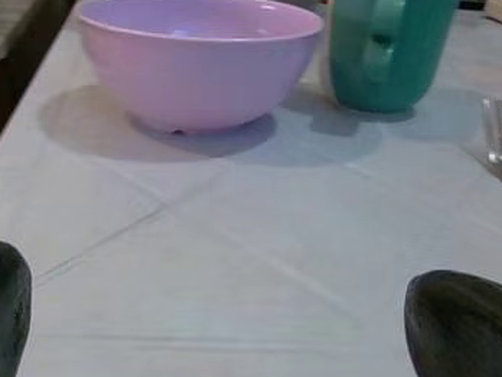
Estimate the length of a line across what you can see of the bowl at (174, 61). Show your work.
Real size: about 11.7 cm
Endpoints: (89, 58), (305, 67)
Apparent size = sqrt((305 - 89)^2 + (67 - 58)^2) = 216 px
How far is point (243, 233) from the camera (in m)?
0.253
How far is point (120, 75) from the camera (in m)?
0.311
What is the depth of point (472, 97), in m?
0.424
